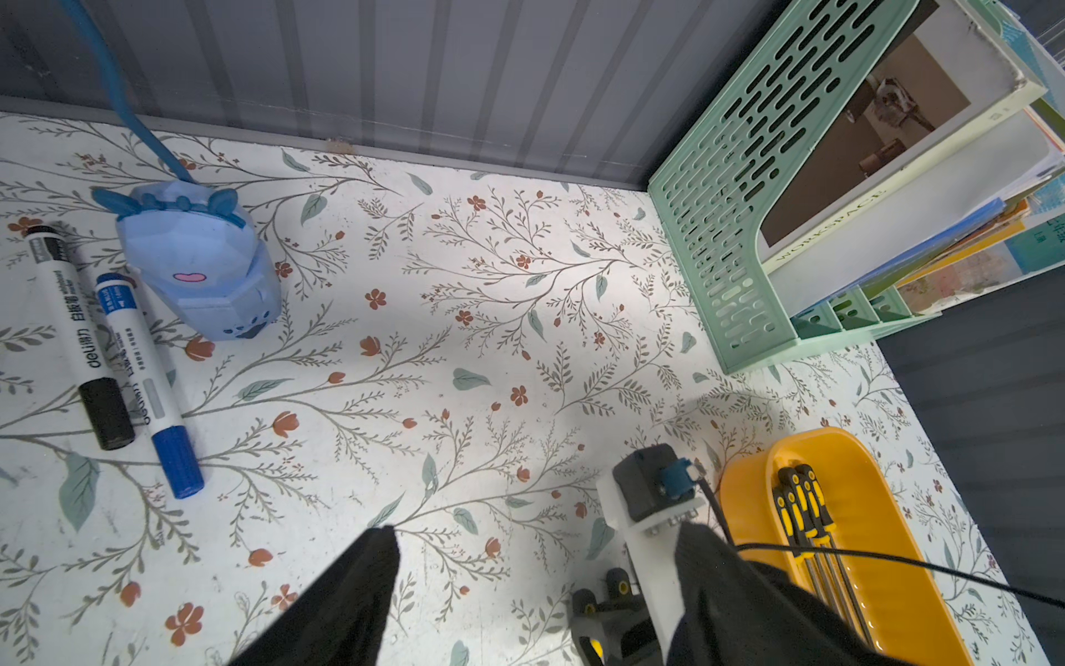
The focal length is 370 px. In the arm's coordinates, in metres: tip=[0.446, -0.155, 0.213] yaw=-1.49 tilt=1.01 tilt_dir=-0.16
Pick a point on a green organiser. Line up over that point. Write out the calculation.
Green organiser: at (719, 183)
Going straight down, the gripper lands at: (431, 547)
Gap right in the image ≈ 0.249 m
Gap up in the image ≈ 0.319 m
Image right, in the arm's axes = (cos(yaw), sin(yaw)) = (cos(-1.49), sin(-1.49)) = (0.081, -0.997)
Image up, in the arm's axes = (-sin(yaw), cos(yaw)) = (0.997, 0.081)
Move = gap right · image right + gap up · image up = 0.249 · (0.081, -0.997) + 0.319 · (0.997, 0.081) = (0.338, -0.222) m
Target = tip + move = (0.446, -0.155) + (0.338, -0.222) = (0.784, -0.377) m
Distance to move = √(0.338² + (-0.222)²) = 0.404 m
Lined up before the move (within 0.02 m)? 0.404 ≥ 0.02, so no
